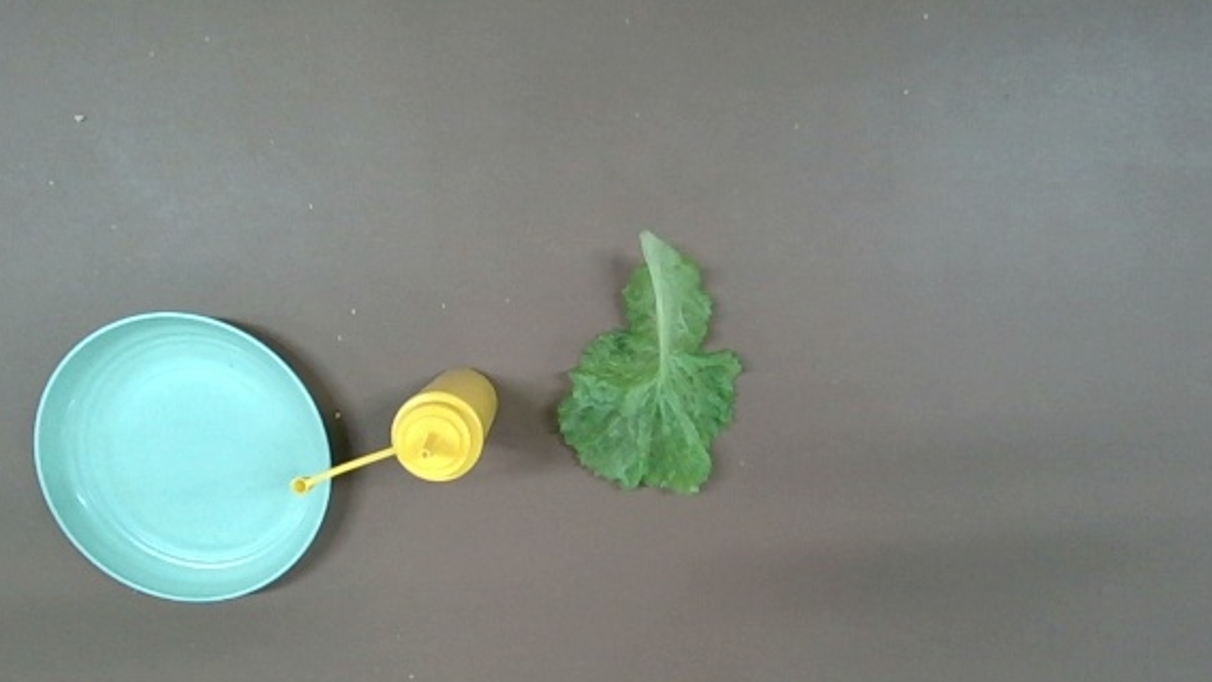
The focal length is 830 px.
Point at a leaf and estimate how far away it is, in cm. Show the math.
Position in the image: (646, 405)
Endpoints: (609, 481), (706, 295)
Span in the image = sqrt((706 - 609)^2 + (481 - 295)^2) = 210 px
True span: about 14.0 cm
Distance from the camera = focal length * true span / span in the image = 830 * 14.0 / 210 = 55.3 cm
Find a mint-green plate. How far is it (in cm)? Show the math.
Position in the image: (176, 430)
Endpoints: (35, 456), (328, 456)
Span in the image = 328 - 35 = 293 px
True span: about 19.6 cm
Distance from the camera = focal length * true span / span in the image = 830 * 19.6 / 293 = 55.5 cm
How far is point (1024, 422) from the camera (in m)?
0.570
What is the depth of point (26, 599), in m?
0.597
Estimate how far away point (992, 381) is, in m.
0.564
